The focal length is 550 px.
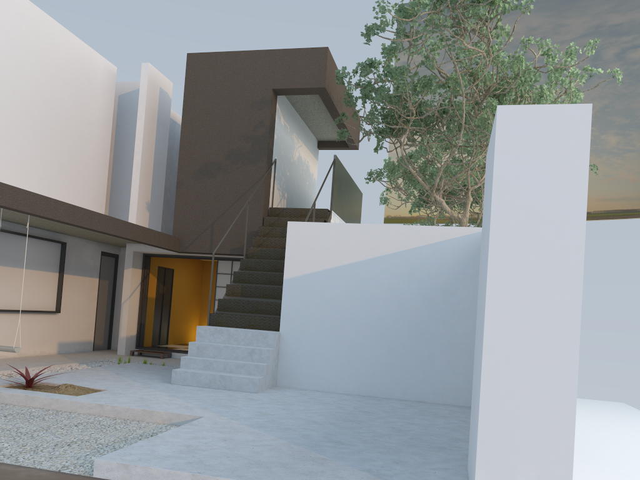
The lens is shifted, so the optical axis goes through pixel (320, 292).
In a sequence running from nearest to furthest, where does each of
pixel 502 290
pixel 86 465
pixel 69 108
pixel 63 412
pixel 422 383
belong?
pixel 502 290 < pixel 86 465 < pixel 63 412 < pixel 422 383 < pixel 69 108

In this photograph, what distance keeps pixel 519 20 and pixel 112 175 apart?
53.0 feet

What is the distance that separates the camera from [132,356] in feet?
34.8

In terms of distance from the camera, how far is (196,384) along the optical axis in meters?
6.90

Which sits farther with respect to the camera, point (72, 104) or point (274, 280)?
point (72, 104)

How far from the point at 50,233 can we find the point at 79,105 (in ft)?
8.25

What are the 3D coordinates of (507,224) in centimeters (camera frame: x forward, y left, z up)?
(301, -102, 37)

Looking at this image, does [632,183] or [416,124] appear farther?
[632,183]

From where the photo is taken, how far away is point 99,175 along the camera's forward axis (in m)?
10.9

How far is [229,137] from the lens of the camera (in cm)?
1012

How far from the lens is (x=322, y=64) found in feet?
32.1

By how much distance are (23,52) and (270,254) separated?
202 inches

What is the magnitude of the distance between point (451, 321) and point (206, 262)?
328 inches

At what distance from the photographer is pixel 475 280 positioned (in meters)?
6.92

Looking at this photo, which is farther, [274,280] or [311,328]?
[274,280]

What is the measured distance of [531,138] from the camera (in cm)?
301

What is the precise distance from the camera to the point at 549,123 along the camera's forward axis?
2.99 metres

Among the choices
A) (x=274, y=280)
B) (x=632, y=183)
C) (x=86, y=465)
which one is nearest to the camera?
(x=86, y=465)

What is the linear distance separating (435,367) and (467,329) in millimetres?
635

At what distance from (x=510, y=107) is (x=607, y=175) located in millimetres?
17556

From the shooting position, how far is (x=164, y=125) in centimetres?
1164

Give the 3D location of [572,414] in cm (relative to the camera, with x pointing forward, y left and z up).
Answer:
(288, -132, -64)

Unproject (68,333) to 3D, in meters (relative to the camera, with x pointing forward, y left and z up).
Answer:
(10.33, 4.71, -0.77)
